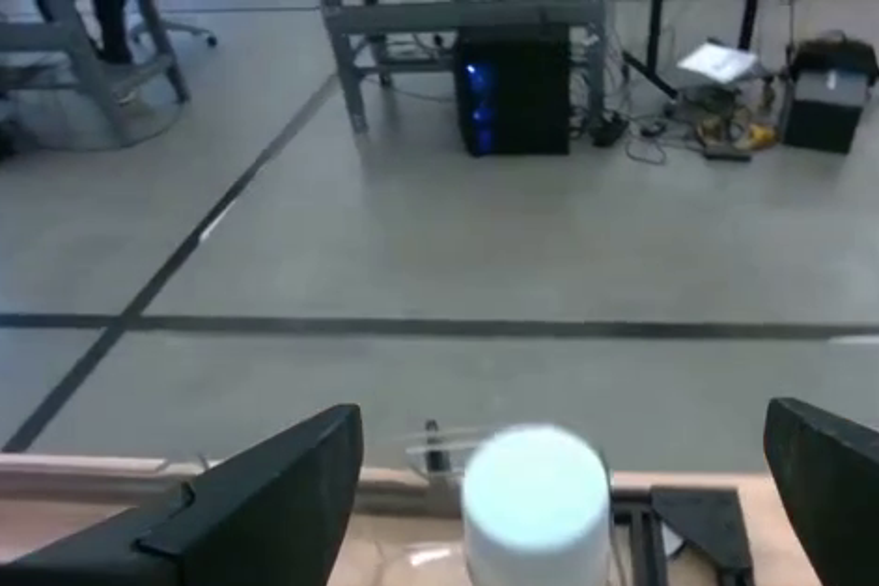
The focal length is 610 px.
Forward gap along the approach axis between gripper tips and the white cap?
0.8 cm ahead.
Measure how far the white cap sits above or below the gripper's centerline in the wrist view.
1.5 cm down.
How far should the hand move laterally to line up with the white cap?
Close to 0.8 cm left.
